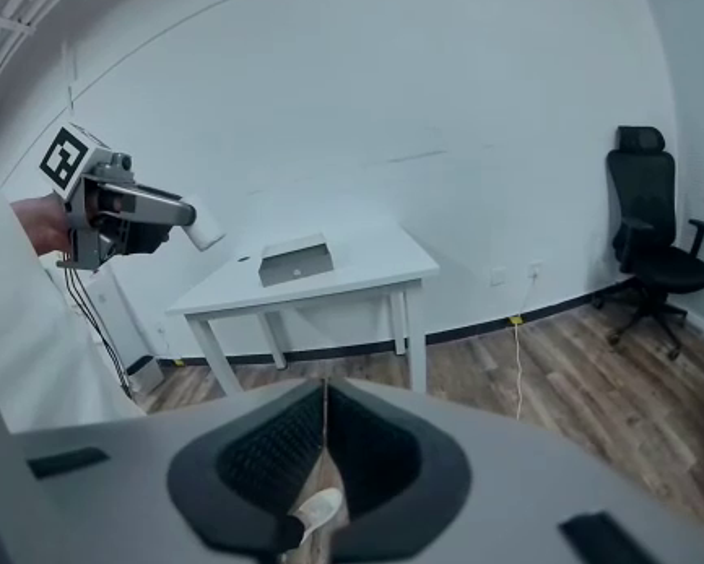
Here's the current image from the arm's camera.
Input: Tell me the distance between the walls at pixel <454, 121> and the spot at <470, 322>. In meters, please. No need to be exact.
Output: 1.1 m
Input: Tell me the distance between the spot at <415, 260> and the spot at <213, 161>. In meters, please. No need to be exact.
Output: 1.1 m
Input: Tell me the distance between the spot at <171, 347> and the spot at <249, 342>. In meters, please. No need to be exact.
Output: 0.6 m
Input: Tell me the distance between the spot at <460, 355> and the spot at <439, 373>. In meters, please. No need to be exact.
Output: 0.2 m
